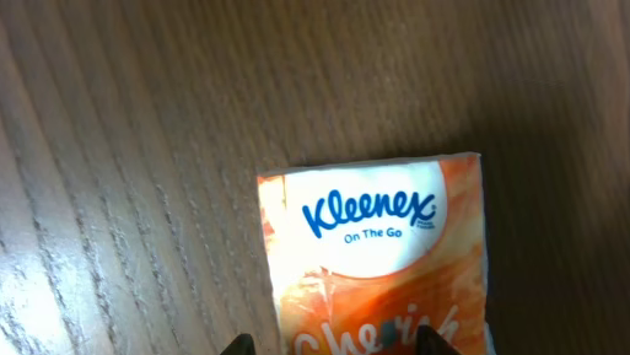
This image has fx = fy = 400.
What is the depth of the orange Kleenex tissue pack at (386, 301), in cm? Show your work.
True size ≈ 4.9 cm
Edges: (277, 312), (485, 292)
Apparent size = √((485 − 277)² + (312 − 292)²) = 209 px
Distance = focal length × true size ÷ apparent size = 400 × 4.9 ÷ 209 = 9.4 cm
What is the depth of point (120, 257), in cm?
10.7
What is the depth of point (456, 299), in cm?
9.2
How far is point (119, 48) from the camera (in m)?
0.104
